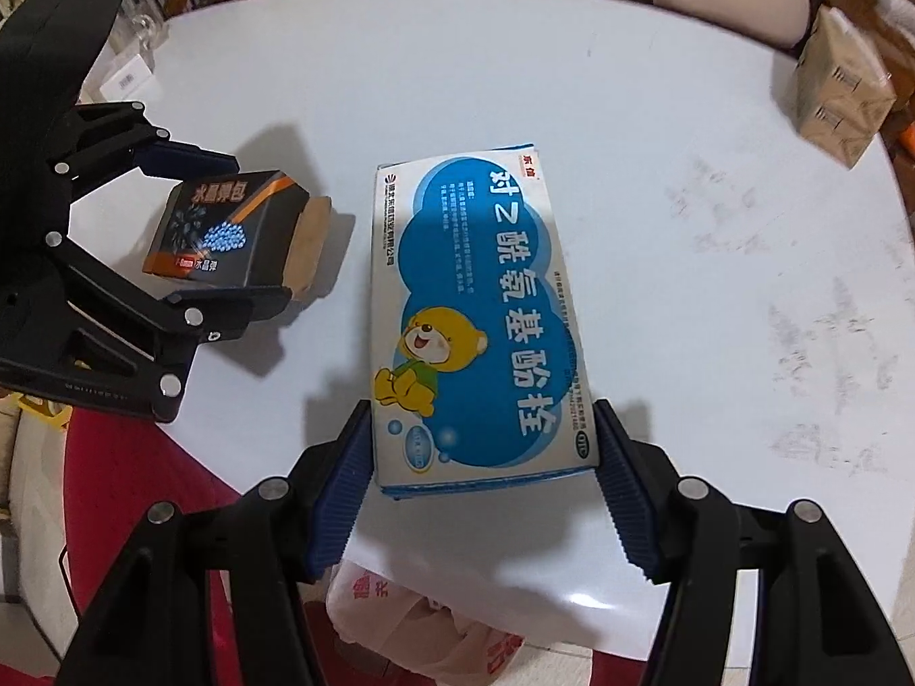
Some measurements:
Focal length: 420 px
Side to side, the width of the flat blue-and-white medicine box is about 6 centimeters.
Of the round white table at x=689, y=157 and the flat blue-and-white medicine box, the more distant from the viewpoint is the round white table.
